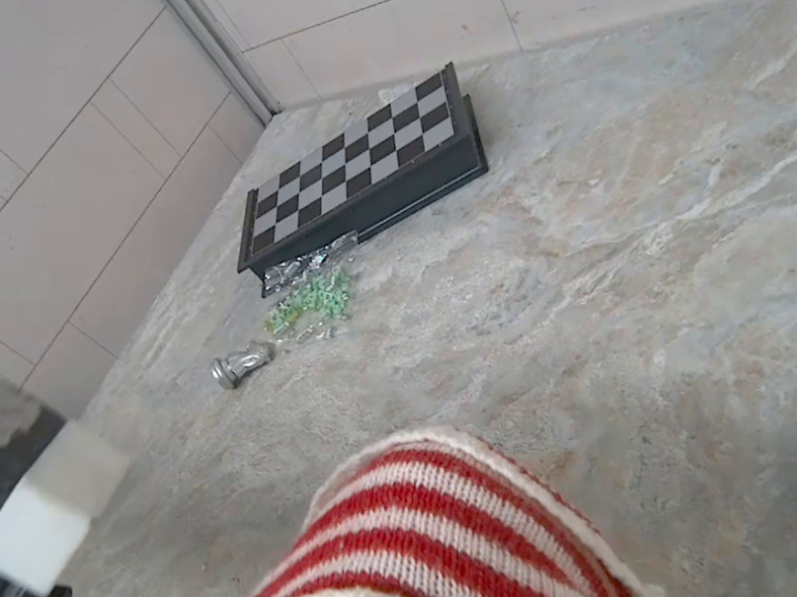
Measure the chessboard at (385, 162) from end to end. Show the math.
True span ~ 25.4 cm
Opposite edges: (240, 245), (472, 113)
Span in the image = sqrt((472 - 240)**2 + (245 - 113)**2) = 267 px
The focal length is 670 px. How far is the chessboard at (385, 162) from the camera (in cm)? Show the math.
Depth = focal length * true span / span in the image = 670 * 25.4 / 267 = 63.7 cm
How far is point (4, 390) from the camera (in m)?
0.177
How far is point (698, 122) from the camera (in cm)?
47.6
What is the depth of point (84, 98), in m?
0.781
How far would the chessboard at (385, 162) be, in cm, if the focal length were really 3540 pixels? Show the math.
Depth = focal length * true span / span in the image = 3540 * 25.4 / 267 = 336.8 cm
